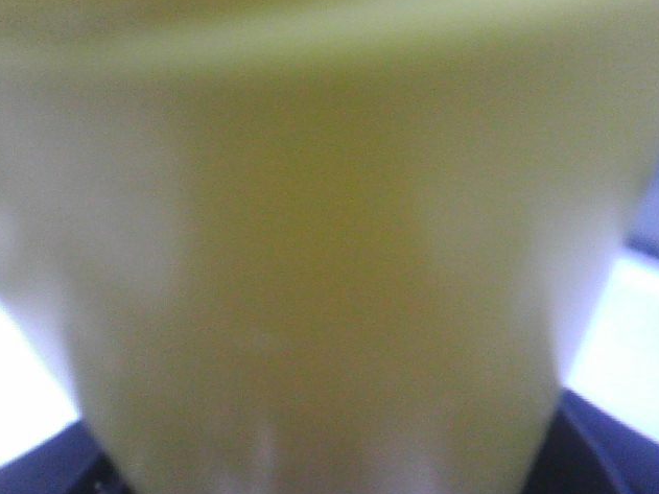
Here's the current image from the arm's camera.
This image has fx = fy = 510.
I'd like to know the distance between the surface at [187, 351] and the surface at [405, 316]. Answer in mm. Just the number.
47
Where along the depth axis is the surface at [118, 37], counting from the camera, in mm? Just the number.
119
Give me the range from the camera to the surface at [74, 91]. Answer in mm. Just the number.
112
